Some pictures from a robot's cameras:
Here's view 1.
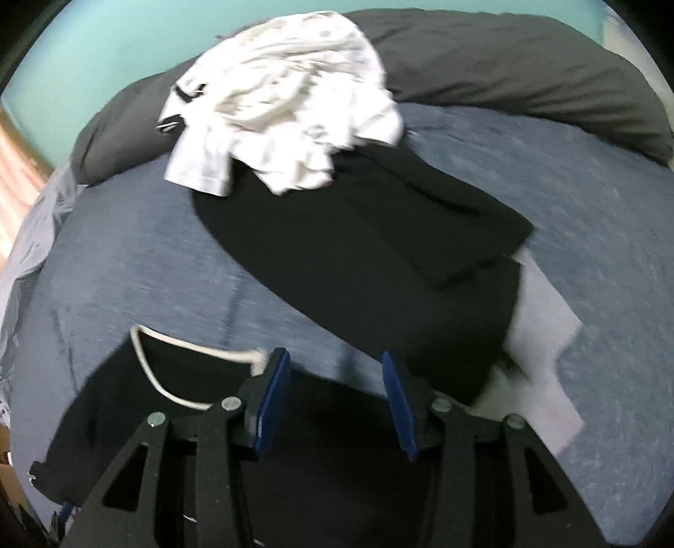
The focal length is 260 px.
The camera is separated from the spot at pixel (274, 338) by 20.1 centimeters.
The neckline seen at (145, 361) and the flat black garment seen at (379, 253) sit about 24.4 centimeters from each other.
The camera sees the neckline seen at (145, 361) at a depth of 19.8 centimeters.
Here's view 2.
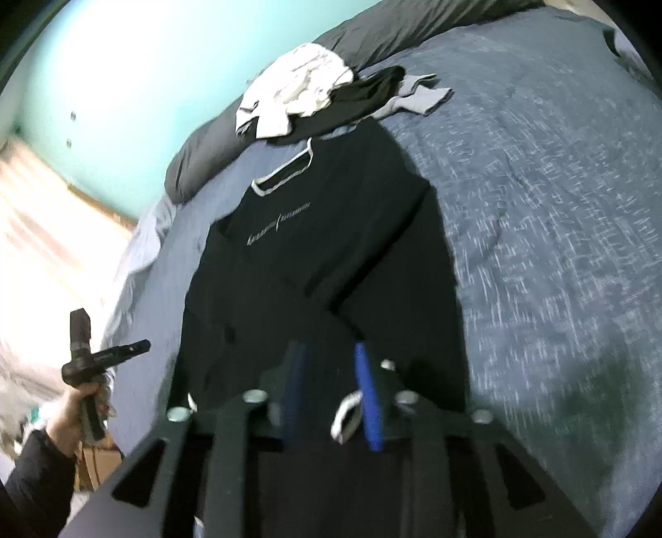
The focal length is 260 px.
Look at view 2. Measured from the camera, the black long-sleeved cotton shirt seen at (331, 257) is 25.5 centimeters away.
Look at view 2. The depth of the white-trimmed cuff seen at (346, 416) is 16.6 centimeters.
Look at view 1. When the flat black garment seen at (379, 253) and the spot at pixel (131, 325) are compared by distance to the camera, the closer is the flat black garment seen at (379, 253).
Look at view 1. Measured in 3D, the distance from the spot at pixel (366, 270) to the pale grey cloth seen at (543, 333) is 14.6 centimeters.
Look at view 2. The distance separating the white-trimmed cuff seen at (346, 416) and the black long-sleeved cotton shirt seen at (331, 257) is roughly 15.2 centimeters.
